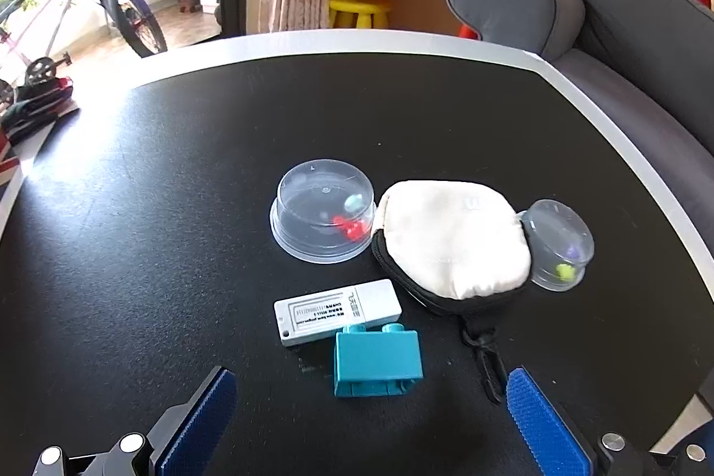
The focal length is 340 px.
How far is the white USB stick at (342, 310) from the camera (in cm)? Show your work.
True span ≈ 5.6 cm
Opposite edges: (277, 325), (397, 298)
Span in pixels = sqrt((397 - 277)^2 + (325 - 298)^2) = 123 px
Depth = focal length * true span / span in pixels = 340 * 5.6 / 123 = 15.5 cm
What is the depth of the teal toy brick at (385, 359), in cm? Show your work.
True span ≈ 3.2 cm
Opposite edges: (333, 361), (420, 359)
Span in pixels = sqrt((420 - 333)^2 + (361 - 359)^2) = 87 px
Depth = focal length * true span / span in pixels = 340 * 3.2 / 87 = 12.5 cm
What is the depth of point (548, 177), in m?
0.245
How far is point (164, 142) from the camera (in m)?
0.208
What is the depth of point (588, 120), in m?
0.337
